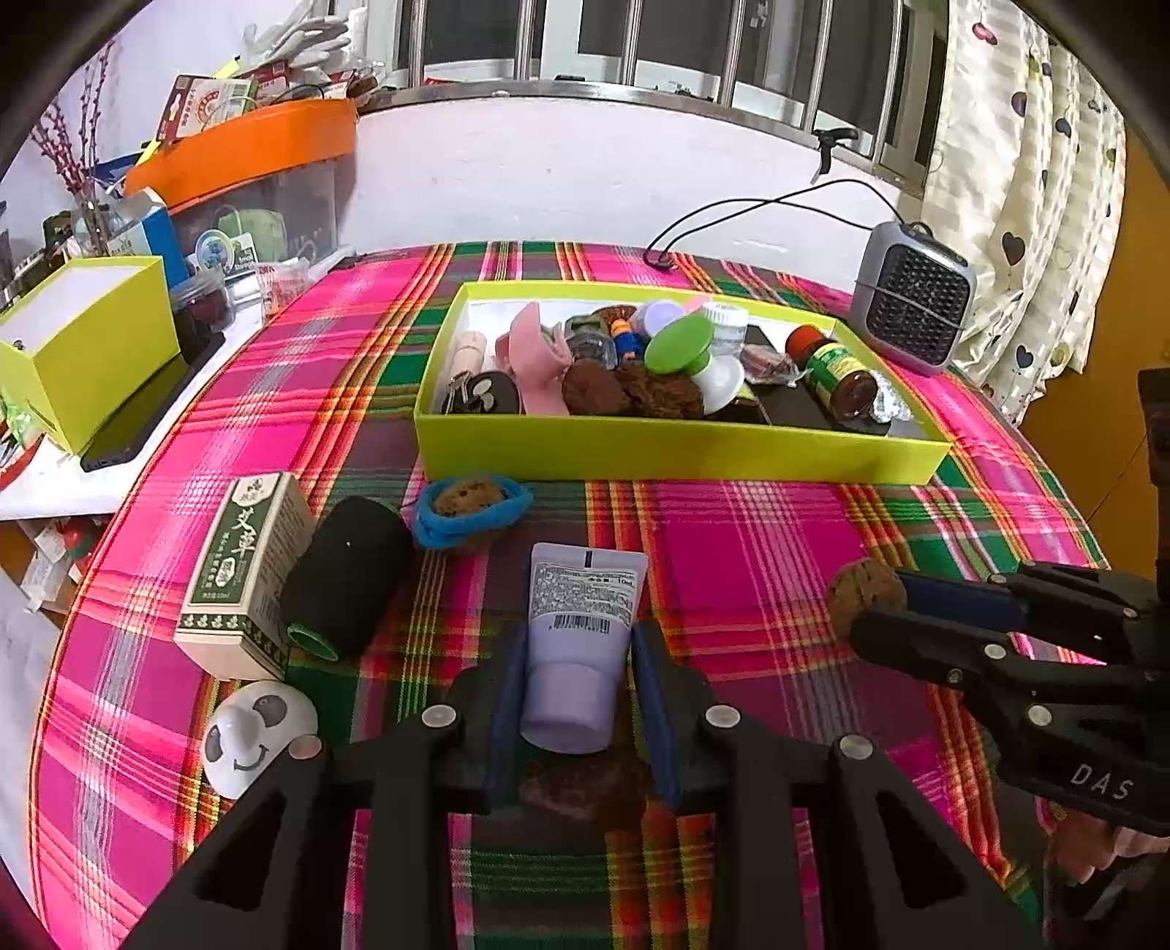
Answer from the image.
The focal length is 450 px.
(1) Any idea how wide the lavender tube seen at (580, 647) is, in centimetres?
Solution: around 2.5cm
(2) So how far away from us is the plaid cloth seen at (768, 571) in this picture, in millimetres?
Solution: around 165mm
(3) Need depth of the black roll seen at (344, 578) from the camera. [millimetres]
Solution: around 118mm
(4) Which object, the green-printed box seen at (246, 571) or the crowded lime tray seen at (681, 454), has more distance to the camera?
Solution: the crowded lime tray
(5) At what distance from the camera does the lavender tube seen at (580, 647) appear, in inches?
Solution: around 4.3in
